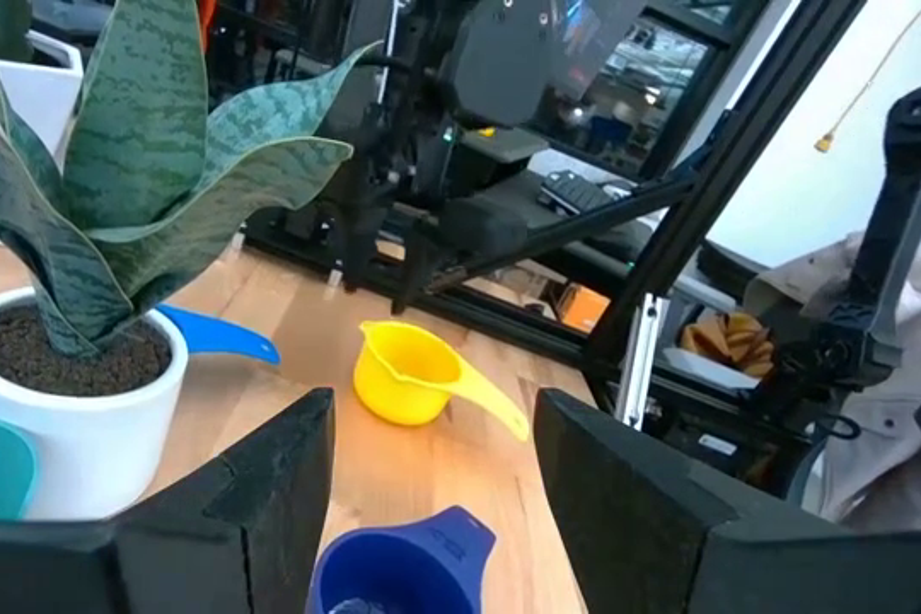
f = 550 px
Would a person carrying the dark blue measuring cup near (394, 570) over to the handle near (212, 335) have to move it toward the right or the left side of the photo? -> Left
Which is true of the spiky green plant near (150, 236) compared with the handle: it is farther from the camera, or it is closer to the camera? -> Closer
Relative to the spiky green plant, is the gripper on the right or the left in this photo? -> Right
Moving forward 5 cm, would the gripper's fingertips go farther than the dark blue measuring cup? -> No
